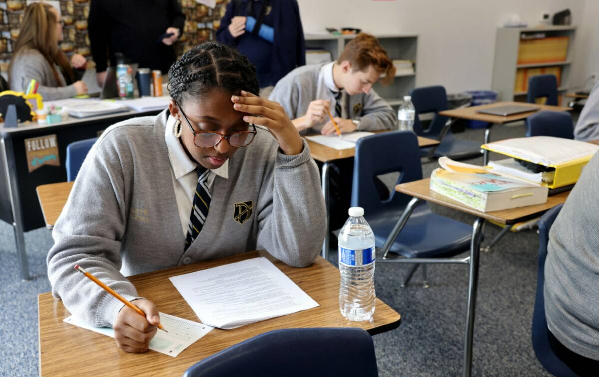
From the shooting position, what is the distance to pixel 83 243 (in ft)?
3.88

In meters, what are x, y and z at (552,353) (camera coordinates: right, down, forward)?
(0.68, 0.44, 1.45)

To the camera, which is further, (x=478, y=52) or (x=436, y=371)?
(x=478, y=52)

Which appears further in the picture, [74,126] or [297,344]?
[74,126]

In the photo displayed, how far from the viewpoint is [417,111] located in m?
3.95

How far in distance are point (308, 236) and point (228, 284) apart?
235 millimetres

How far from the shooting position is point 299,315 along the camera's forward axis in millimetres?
1138

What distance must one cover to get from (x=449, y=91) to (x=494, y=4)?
47.0 inches

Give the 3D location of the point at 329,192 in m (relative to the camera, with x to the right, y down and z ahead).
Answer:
(0.15, 0.02, 2.75)

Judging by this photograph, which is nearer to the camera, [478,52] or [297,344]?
[297,344]

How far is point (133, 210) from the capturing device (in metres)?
1.31

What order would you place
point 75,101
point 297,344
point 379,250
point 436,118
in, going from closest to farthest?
point 297,344
point 379,250
point 75,101
point 436,118

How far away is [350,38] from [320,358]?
4.76 meters

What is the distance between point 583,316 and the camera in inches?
50.2

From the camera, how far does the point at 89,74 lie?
4.35 meters

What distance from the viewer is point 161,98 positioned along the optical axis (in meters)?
3.70

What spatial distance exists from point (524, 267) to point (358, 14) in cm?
357

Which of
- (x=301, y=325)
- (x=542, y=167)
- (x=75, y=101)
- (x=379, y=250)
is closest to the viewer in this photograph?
(x=301, y=325)

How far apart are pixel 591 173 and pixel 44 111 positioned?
8.91 feet

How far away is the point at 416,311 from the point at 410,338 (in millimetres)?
231

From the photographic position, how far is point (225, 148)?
1221mm

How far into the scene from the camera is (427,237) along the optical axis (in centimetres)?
225

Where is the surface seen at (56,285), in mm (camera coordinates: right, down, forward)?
(-512, 204, 1145)
